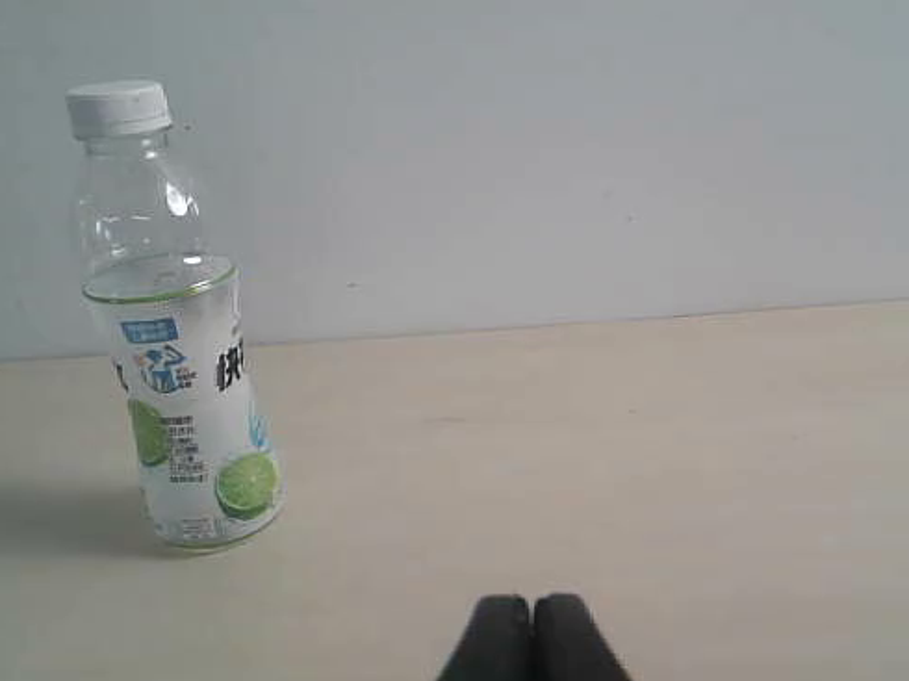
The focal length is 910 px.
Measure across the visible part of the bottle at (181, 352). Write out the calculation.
Physical size ≈ 22.7 cm
Edge pixels: (102, 84), (236, 539)
Apparent size = √((236 − 102)² + (539 − 84)²) = 474 px
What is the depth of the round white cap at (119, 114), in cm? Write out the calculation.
Physical size ≈ 2.1 cm
Edge pixels: (116, 83), (122, 135)
Apparent size = √((122 − 116)² + (135 − 83)²) = 52 px
Depth = focal length × physical size ÷ apparent size = 910 × 2.1 ÷ 52 = 36.8 cm
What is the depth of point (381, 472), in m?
0.546
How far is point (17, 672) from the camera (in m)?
0.410
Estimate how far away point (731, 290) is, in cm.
72.3
